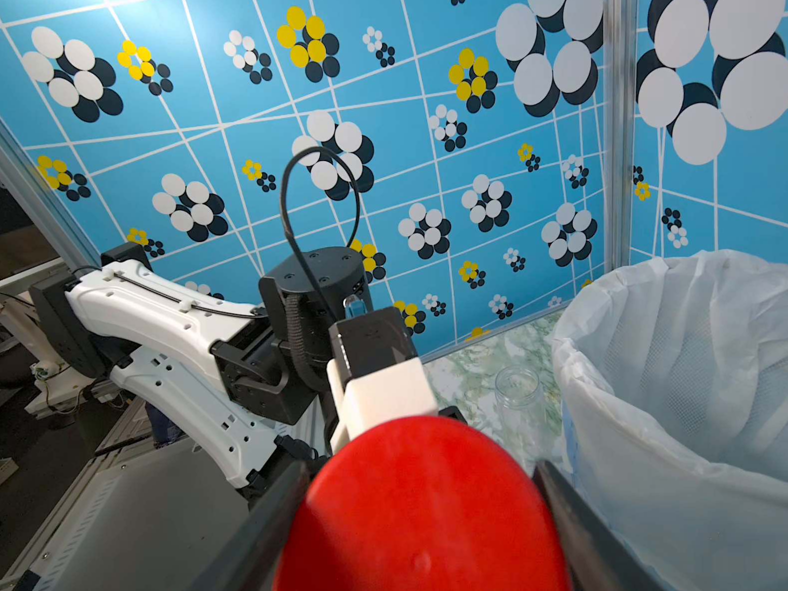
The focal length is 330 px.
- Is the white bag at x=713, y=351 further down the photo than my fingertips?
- No.
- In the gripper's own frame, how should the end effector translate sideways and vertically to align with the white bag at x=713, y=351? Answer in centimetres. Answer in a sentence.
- In the tool frame, pointing the fingers straight at the white bag at x=713, y=351 calls for a shift of 30.6 cm to the right and 11.8 cm down.
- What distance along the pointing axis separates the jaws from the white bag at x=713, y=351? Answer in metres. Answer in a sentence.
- The white bag at x=713, y=351 lies ahead of the gripper tips, along the gripper axis, by 0.220 m.
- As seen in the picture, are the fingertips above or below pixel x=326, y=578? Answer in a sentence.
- The fingertips appear above pixel x=326, y=578 in the picture.
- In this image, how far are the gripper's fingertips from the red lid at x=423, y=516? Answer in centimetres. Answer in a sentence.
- The gap between the jaw tips and the red lid at x=423, y=516 is about 2.2 cm.
